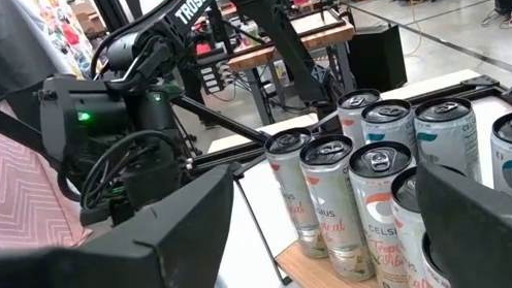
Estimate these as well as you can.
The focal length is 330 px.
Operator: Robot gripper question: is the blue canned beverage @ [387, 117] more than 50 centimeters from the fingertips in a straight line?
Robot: No.
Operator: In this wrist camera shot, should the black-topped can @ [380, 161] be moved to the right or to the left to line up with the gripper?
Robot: Left.
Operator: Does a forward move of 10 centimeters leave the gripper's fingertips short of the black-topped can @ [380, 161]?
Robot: Yes.
